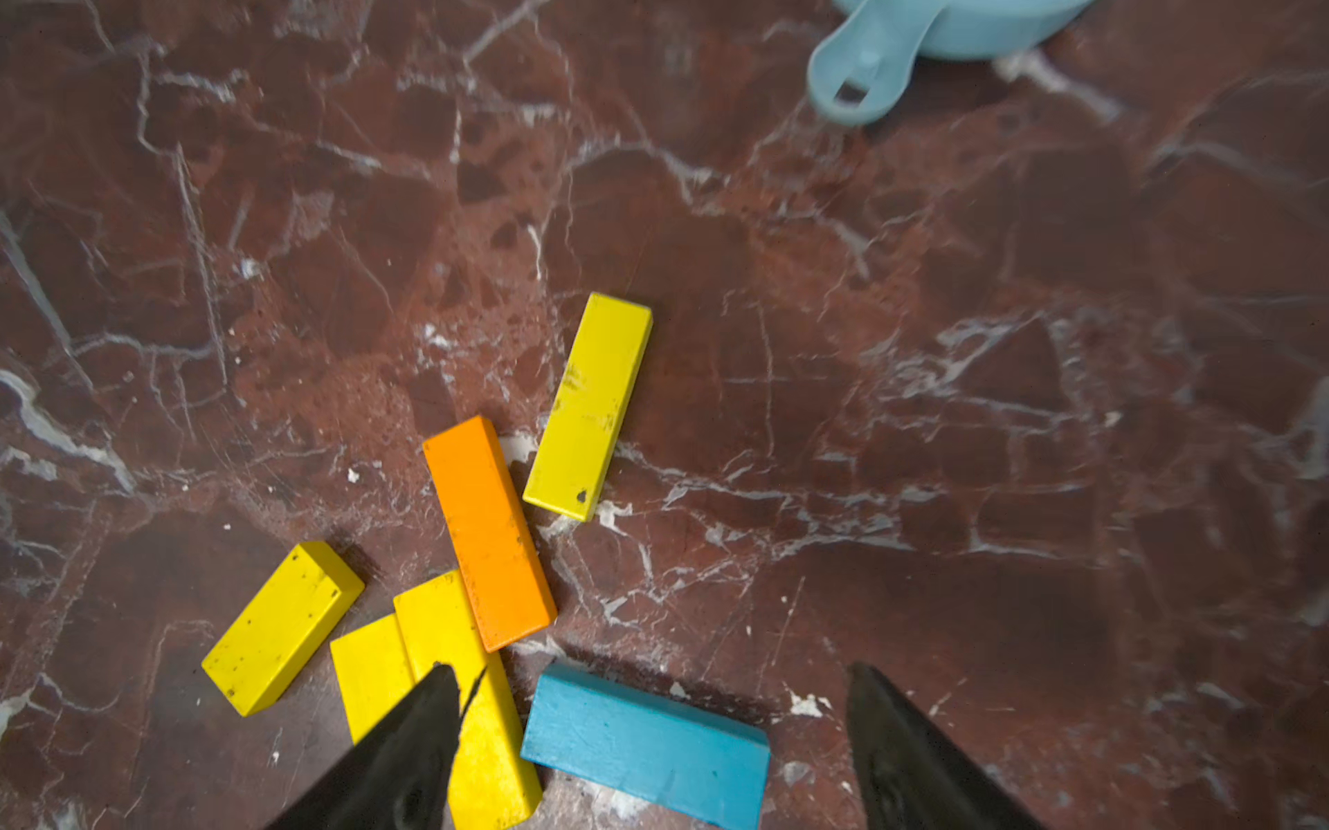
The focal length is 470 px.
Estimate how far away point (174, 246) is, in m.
0.252
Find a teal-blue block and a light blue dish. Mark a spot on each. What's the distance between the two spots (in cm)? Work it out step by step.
Teal-blue block: pixel (648, 741), depth ~ 17.4 cm
Light blue dish: pixel (863, 63), depth ~ 18.9 cm
Difference across the image ~ 26.0 cm
Depth difference = 18.9 - 17.4 = 1.5 cm
Straight-line distance = sqrt(difference across the image**2 + depth difference**2) = sqrt(26.0**2 + 1.5**2) = 26.0 cm
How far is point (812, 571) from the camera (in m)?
0.192
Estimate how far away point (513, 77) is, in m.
0.250
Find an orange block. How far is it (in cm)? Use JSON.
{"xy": [490, 532], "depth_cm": 19.5}
